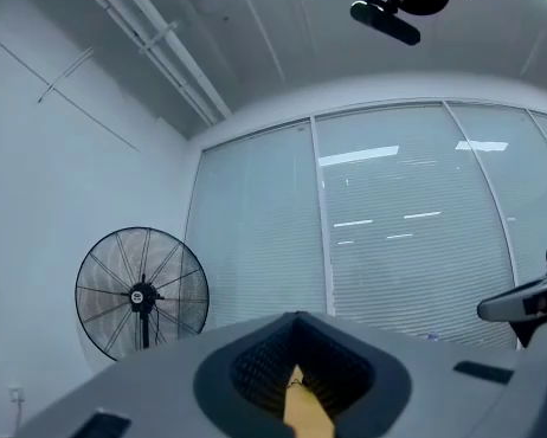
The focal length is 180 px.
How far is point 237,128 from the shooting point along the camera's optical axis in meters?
1.537

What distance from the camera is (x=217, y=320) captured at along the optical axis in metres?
1.039

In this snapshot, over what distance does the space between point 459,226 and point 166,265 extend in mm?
1643

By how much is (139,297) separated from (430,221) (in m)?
1.620

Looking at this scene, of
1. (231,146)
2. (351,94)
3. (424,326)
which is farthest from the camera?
(231,146)

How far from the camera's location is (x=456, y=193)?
2.326 feet

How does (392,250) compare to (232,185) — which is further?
(232,185)

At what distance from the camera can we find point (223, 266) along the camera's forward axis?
114.8cm

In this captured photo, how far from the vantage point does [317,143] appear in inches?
45.89

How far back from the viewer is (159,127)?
1430 mm

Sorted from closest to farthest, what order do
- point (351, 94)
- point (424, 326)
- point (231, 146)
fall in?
point (424, 326)
point (351, 94)
point (231, 146)

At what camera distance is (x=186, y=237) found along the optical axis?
4.494 feet

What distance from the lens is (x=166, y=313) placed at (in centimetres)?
87.7

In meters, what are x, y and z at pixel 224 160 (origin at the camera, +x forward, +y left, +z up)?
(1.486, 0.423, 0.500)

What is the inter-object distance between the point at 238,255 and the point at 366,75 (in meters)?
1.827

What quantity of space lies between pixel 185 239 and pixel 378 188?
4.661ft

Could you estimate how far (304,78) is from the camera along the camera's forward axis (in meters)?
1.459

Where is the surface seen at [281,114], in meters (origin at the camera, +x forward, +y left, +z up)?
(1.385, -0.050, 0.878)

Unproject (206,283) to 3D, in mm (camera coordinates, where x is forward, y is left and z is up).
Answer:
(950, 381, -359)

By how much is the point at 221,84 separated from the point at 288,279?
2.082 m

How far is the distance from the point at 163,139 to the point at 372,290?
1.995m

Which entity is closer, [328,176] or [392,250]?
[392,250]

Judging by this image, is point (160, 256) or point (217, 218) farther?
point (217, 218)
